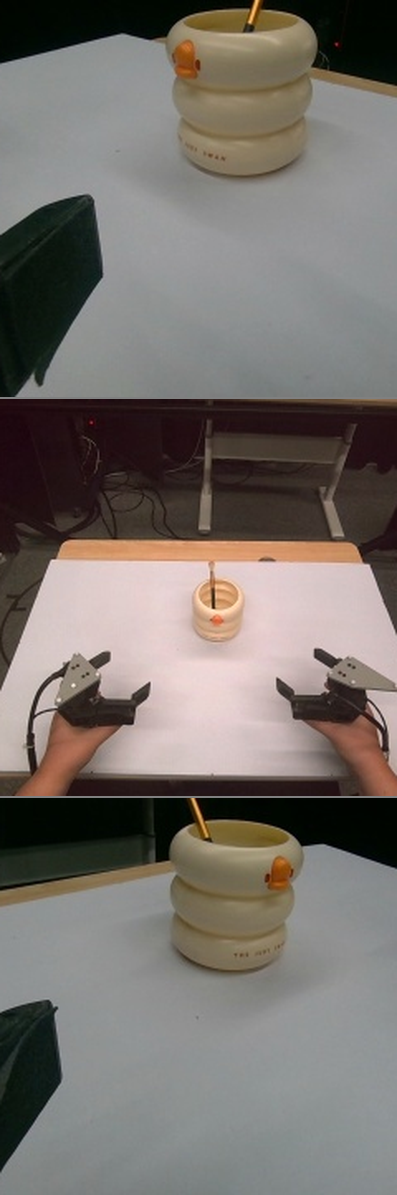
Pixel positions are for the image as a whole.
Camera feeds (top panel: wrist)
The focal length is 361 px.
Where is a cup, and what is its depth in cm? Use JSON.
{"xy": [242, 91], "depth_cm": 22.6}
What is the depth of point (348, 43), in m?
1.86
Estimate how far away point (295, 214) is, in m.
0.23
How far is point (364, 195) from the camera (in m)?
0.25
